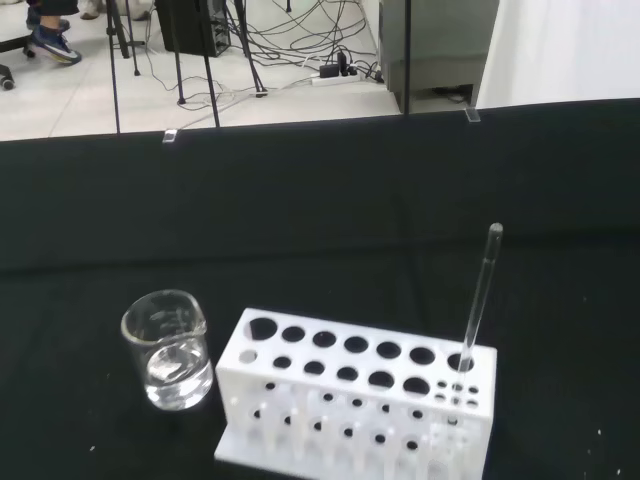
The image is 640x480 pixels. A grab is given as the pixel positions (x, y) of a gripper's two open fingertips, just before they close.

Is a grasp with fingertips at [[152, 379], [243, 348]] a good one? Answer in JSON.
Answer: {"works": false, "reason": "slips"}

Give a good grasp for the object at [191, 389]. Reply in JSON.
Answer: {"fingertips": [[116, 352], [213, 319]]}

